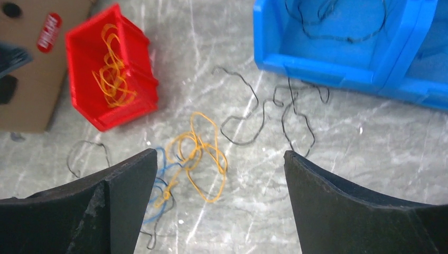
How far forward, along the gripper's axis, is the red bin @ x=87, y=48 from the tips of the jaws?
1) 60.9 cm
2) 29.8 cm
2
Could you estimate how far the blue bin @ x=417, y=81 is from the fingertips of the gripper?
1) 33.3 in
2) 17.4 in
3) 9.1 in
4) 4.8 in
3
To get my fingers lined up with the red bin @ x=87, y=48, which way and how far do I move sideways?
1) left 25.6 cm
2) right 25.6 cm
1
